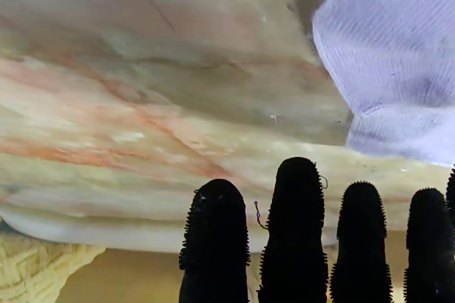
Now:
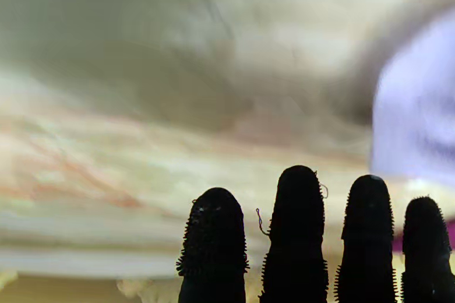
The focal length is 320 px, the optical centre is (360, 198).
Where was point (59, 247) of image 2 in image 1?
[139, 222]
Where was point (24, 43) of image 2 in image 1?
out of view
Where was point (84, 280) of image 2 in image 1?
[163, 255]
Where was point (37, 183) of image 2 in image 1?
[114, 147]
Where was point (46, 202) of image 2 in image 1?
[125, 172]
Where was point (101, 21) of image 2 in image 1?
out of view
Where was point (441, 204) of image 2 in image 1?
out of view
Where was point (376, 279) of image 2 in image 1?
on the gripper
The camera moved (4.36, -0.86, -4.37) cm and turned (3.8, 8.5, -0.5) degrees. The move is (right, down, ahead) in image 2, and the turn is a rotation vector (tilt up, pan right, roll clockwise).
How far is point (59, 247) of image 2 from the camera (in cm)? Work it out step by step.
Match in image 1: (139, 222)
Lens distortion: too large to triangulate
Estimated depth: about 44.0 cm
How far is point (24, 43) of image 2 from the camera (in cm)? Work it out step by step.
Match in image 1: out of view, so can't triangulate
Estimated depth: about 8.1 cm
